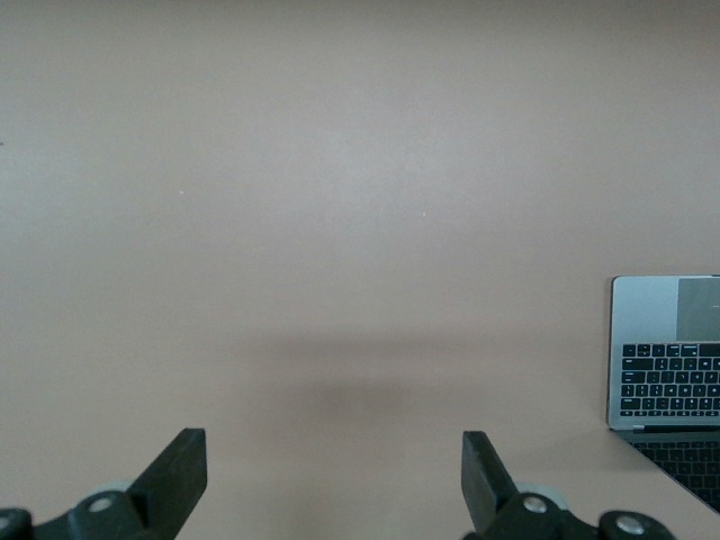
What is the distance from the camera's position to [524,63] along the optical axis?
0.56m

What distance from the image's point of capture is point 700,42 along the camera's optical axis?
0.55 metres

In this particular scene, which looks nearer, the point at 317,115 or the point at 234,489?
the point at 317,115

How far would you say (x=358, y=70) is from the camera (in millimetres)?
568

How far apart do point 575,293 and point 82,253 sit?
2.224 ft

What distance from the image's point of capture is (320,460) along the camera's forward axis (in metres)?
0.61

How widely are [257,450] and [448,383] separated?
28.7cm

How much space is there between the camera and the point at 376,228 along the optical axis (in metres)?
0.58

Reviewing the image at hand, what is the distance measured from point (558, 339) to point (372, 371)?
0.26 metres

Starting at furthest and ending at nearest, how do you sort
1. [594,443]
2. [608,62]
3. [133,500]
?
[594,443] → [608,62] → [133,500]

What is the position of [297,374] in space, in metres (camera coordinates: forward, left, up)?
(0.605, 0.091, -0.138)

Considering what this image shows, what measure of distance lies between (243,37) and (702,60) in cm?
59.1

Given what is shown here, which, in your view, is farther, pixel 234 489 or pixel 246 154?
pixel 234 489

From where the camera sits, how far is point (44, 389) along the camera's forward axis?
62.2 cm

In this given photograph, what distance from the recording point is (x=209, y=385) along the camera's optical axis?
0.61m

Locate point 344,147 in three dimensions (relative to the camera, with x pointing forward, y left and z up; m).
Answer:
(0.577, 0.025, 0.168)

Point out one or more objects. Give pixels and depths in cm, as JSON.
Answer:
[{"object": "laptop", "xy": [674, 383], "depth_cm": 58.2}]

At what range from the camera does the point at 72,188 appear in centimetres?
59.6
